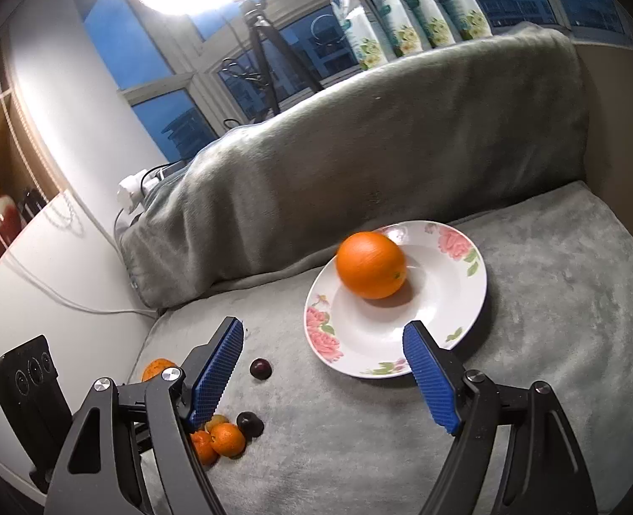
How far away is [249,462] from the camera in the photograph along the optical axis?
0.181 meters

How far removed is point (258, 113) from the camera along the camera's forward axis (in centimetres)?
96.4

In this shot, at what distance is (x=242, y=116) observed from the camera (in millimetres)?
949

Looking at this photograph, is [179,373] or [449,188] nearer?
[179,373]

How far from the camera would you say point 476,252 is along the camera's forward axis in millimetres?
195

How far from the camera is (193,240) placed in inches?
13.94

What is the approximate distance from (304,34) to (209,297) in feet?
3.159

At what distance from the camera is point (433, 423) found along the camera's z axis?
143 mm

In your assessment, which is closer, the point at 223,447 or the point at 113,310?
the point at 223,447

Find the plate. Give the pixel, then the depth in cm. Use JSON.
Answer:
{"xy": [457, 321], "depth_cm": 17.2}

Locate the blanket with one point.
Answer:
(549, 325)

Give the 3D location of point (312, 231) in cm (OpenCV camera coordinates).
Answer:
(-0.5, -3.3, 32.8)

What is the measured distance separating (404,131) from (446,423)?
245 millimetres

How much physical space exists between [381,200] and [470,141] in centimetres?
12.6

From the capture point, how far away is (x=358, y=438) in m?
0.162

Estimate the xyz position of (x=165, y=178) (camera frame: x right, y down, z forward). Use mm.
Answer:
(-235, -122, 339)

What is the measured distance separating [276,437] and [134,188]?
0.425 metres

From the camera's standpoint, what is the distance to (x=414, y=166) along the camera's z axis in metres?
0.250

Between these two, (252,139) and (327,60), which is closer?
(252,139)
